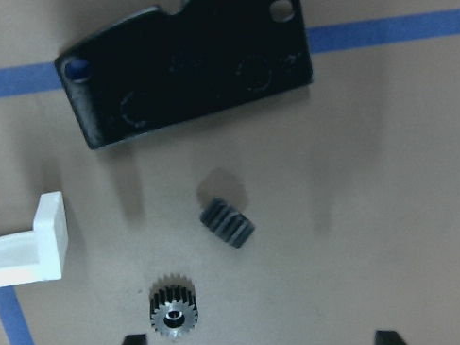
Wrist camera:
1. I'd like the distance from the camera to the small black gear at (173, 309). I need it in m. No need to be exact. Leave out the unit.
0.20
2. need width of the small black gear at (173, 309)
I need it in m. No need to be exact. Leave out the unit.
0.02
